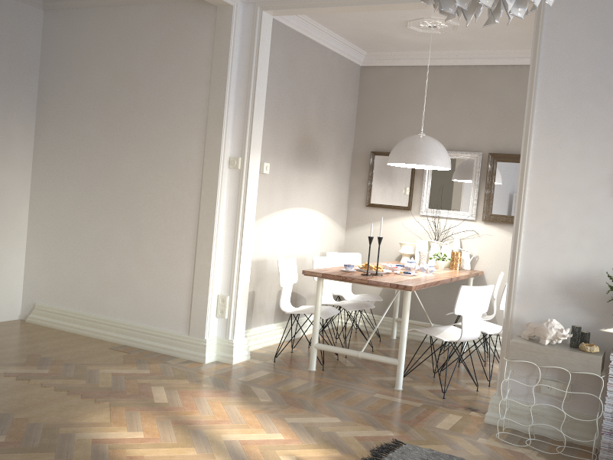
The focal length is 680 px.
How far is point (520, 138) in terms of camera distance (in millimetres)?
6153

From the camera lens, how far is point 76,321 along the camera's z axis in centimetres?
562

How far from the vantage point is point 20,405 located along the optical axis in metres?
3.76

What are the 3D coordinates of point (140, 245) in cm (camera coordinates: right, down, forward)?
(-130, 12, 534)

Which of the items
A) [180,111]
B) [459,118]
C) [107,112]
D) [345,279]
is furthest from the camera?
[459,118]

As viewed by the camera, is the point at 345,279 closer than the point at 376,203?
Yes

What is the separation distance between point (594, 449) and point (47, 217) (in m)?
4.54

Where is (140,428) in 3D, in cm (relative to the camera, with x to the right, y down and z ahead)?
(-87, 103, 356)

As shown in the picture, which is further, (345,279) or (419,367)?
(419,367)

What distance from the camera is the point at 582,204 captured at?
3.92 metres

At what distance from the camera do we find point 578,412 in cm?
393

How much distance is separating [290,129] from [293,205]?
26.1 inches

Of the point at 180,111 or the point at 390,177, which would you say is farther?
the point at 390,177

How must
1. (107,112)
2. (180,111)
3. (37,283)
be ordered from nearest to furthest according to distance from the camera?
(180,111)
(107,112)
(37,283)

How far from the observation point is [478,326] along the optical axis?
4749 millimetres

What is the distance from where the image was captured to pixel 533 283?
159 inches

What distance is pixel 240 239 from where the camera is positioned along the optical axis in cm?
505

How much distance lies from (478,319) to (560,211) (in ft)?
3.62

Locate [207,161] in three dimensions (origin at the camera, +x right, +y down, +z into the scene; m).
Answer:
(-0.73, -0.50, 5.02)

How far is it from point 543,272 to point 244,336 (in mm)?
2300

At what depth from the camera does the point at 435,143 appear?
544 cm

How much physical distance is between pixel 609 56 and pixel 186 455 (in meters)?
3.16

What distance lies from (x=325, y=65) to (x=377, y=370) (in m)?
2.81
